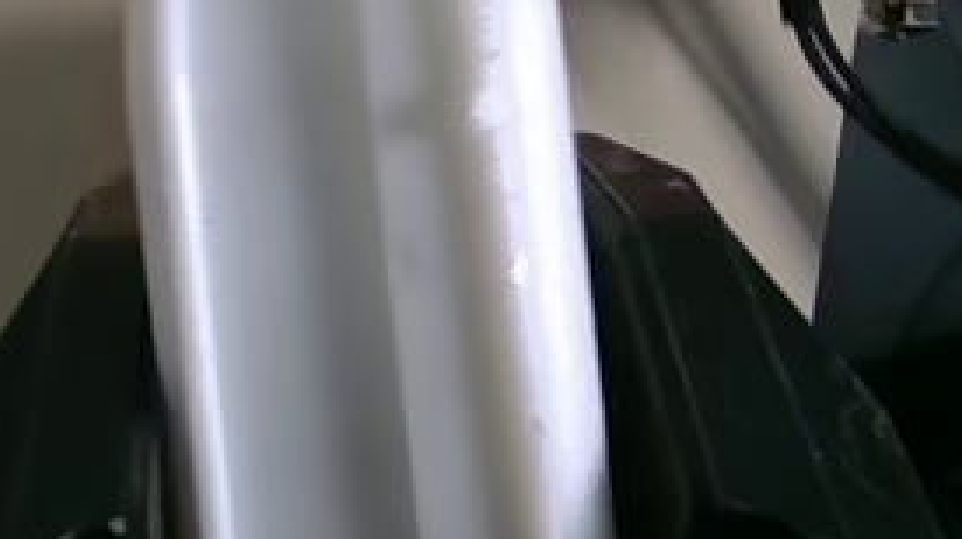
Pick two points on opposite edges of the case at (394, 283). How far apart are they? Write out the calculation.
Physical size ≈ 2.7 cm
Edges: (152, 310), (586, 262)
Apparent size = √((586 - 152)² + (310 - 262)²) = 437 px
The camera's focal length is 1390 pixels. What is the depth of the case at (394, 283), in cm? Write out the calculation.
Distance = focal length · physical size / apparent size = 1390 · 2.7 / 437 = 8.6 cm
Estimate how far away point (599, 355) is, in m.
0.09
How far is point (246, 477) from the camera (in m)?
0.08
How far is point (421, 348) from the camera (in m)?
0.08
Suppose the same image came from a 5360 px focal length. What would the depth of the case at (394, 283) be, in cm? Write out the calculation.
Distance = focal length · physical size / apparent size = 5360 · 2.7 / 437 = 33.1 cm
